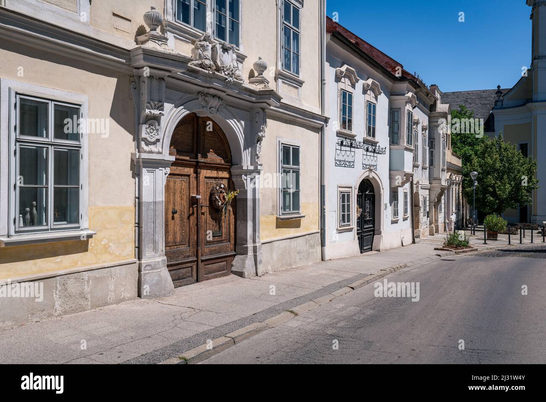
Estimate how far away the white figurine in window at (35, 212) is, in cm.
639.1
